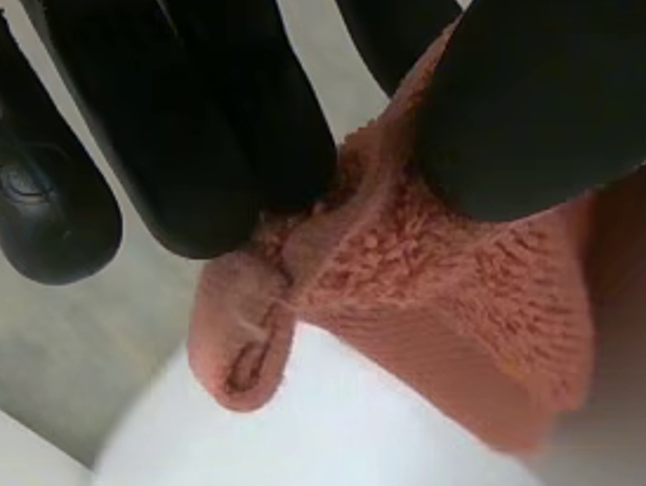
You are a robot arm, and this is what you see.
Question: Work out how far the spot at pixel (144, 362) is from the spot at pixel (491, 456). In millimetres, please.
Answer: roughly 432 mm

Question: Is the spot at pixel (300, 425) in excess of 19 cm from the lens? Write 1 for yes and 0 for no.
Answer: 1

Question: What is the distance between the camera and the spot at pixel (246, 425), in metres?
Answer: It's 0.461 m away.

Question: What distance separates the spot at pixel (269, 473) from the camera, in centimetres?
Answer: Depth: 40.1 cm.

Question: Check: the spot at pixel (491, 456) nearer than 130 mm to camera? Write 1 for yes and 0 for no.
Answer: 0

